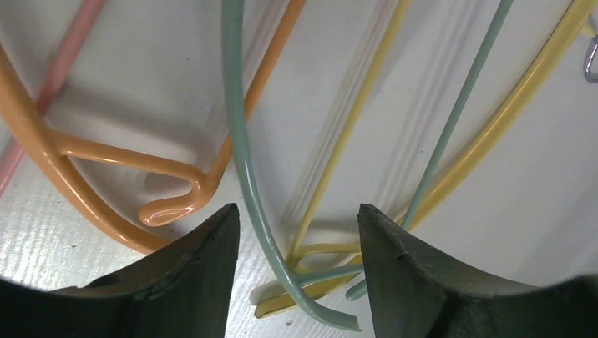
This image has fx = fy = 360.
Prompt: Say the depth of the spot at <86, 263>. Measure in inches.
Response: Roughly 5.9 in.

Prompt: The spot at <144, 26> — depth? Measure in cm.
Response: 11.4 cm.

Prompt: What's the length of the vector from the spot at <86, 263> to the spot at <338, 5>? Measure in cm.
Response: Estimated: 14.6 cm.

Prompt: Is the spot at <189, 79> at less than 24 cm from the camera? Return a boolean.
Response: true

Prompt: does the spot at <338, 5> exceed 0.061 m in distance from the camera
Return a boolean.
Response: true

